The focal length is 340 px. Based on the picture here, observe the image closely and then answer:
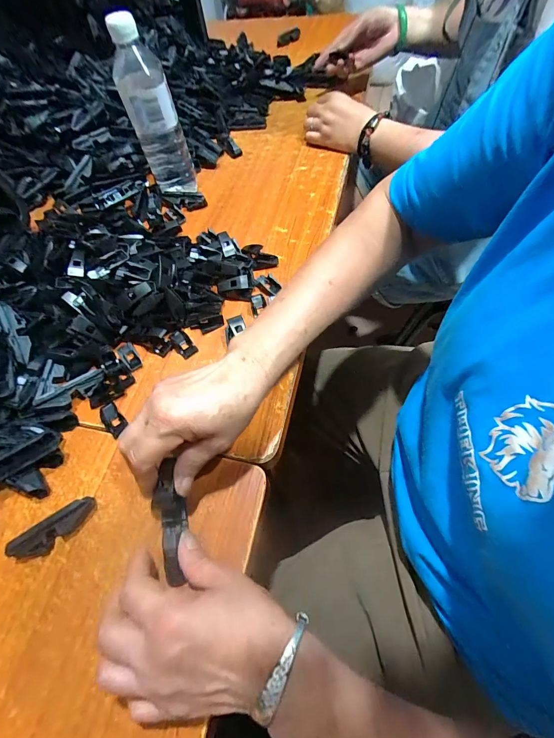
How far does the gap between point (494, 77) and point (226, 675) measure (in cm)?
71.8

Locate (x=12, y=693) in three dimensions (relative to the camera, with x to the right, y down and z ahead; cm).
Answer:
(-20.1, 24.6, 26.7)

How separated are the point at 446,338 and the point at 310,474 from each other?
13.03 inches

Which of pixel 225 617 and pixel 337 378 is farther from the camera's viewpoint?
pixel 337 378

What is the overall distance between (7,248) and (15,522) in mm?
388

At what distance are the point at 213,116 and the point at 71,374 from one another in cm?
58.3

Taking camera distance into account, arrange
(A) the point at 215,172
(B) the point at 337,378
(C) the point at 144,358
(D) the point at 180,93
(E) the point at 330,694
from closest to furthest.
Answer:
(E) the point at 330,694 → (C) the point at 144,358 → (B) the point at 337,378 → (A) the point at 215,172 → (D) the point at 180,93

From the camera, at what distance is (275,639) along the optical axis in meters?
0.214

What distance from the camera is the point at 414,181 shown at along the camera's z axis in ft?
0.937

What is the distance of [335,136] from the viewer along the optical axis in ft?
1.887

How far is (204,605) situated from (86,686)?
0.442ft

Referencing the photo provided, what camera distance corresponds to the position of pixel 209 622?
0.218m

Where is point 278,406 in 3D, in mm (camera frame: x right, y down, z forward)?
(2, 38, 352)

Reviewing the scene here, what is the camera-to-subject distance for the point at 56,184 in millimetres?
593

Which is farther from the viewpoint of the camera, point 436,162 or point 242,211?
point 242,211

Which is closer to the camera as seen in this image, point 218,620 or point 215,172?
point 218,620

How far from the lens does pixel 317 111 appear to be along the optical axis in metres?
0.583

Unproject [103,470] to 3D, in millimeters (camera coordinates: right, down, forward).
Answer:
(-171, 100, 341)

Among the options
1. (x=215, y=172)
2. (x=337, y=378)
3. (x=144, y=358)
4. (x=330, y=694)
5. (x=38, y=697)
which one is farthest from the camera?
(x=215, y=172)

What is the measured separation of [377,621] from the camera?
0.362 metres

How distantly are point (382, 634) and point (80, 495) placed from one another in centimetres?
33.4

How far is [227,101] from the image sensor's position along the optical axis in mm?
671

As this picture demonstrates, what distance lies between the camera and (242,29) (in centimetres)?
90.8
